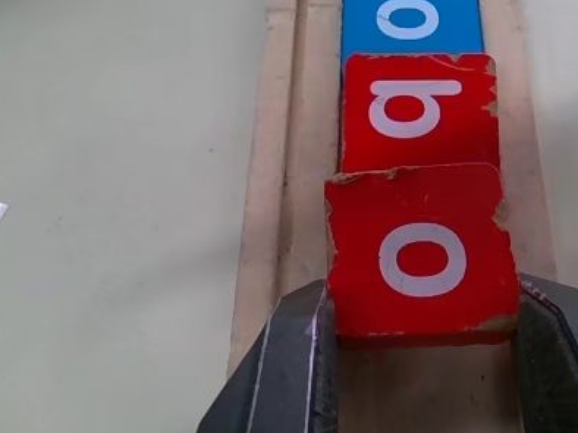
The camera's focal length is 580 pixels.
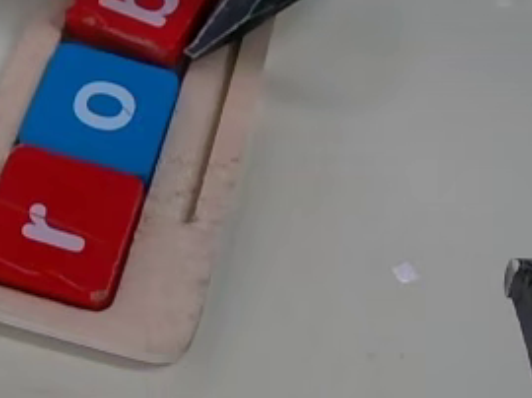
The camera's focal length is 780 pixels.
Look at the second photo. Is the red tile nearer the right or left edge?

Left.

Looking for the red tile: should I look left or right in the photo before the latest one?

Right.

